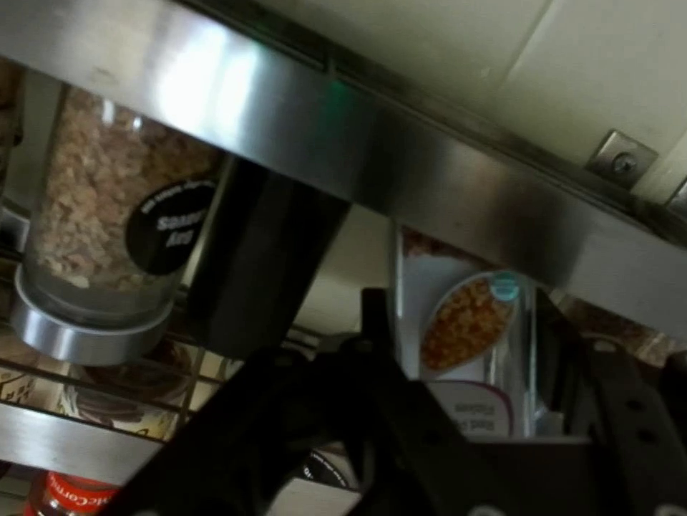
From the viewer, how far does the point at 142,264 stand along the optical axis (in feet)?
0.459

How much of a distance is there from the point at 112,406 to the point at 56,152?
93 mm

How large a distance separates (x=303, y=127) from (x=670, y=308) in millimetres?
120

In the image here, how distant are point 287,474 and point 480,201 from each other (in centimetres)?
7.9

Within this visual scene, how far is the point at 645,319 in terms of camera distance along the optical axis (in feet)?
0.508

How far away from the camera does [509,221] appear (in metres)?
0.135

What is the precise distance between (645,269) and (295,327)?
0.509ft

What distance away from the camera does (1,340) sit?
0.183 meters

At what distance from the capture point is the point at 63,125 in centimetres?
12.5

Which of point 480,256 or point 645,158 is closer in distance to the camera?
point 480,256

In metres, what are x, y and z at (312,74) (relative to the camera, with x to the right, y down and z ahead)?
(-0.007, -0.040, 0.114)

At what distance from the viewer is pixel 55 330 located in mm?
143

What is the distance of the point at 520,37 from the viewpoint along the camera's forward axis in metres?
0.194

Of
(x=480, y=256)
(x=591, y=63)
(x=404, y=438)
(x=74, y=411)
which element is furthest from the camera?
(x=591, y=63)

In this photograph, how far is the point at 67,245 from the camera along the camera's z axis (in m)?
0.135

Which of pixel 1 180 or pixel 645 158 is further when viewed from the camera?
pixel 645 158

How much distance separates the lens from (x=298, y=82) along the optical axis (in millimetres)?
114

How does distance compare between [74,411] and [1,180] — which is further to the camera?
[74,411]

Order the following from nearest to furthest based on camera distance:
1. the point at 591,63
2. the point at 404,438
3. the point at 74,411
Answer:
1. the point at 404,438
2. the point at 74,411
3. the point at 591,63

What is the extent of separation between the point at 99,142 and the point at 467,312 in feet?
0.328

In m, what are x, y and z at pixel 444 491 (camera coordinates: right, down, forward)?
(0.014, 0.032, 0.073)

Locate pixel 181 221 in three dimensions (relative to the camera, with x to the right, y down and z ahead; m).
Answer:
(-0.043, -0.010, 0.139)

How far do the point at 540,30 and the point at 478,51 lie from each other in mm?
24
